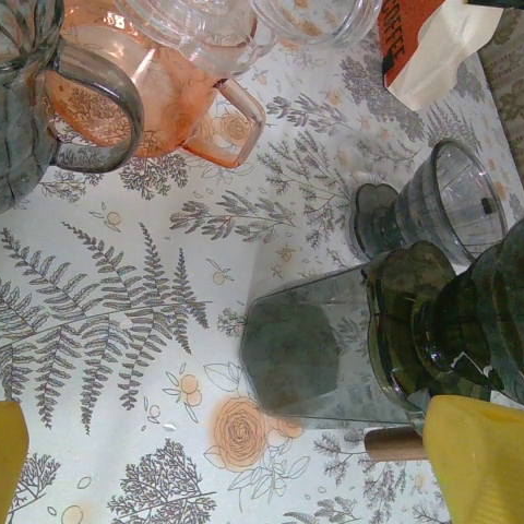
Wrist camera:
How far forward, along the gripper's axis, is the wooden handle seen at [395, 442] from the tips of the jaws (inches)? about 4.8 inches
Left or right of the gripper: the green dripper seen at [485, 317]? right
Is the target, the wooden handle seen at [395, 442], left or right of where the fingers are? right
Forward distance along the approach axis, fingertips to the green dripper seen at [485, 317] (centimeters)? about 6.5 centimeters
